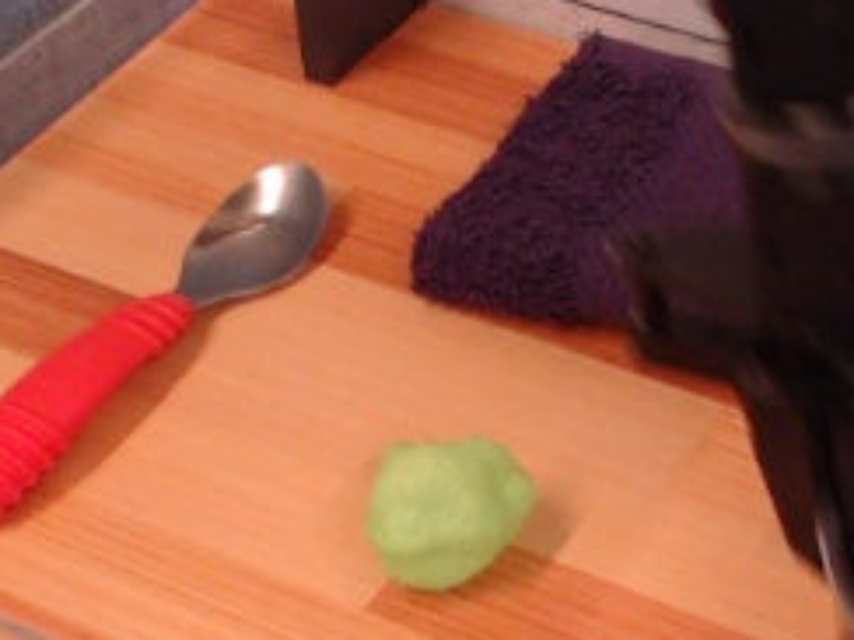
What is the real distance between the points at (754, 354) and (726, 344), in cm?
1.1
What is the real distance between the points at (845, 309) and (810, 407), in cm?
2.9
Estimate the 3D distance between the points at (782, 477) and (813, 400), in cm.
2.1
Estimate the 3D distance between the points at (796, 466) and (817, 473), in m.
0.009
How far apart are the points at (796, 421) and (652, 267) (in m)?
0.041
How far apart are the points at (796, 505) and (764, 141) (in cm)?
9.3
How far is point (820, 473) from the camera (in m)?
0.424
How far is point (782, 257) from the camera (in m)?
0.385
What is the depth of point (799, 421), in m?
0.409
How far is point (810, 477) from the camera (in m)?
0.420
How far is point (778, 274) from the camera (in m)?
0.388
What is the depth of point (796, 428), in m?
0.409
